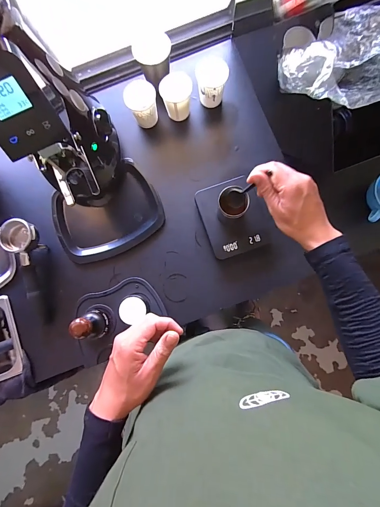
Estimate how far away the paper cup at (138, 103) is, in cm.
60.0
